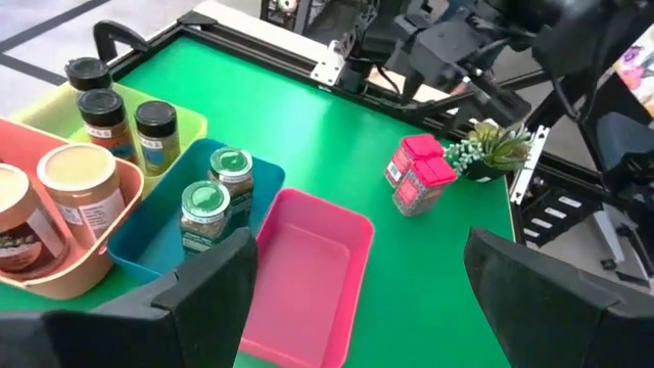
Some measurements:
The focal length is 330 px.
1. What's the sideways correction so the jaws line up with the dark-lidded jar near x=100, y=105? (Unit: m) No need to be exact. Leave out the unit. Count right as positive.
-0.27
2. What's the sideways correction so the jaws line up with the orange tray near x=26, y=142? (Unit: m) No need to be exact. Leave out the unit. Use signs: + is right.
-0.35
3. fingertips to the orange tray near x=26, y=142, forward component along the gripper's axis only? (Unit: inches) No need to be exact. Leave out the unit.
10
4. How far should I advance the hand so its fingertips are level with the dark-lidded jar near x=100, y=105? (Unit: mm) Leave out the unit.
278
